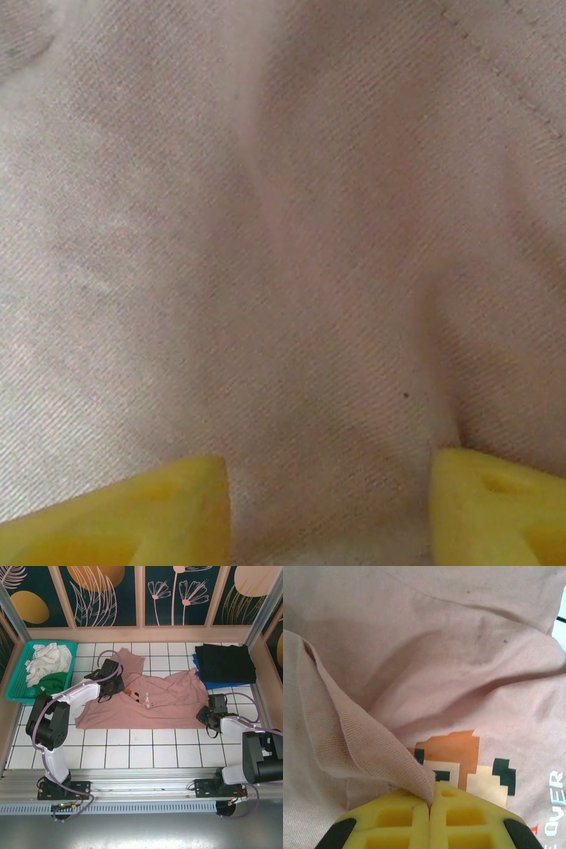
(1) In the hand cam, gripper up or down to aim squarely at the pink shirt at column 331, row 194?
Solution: up
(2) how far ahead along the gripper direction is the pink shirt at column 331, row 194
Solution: about 2.1 cm
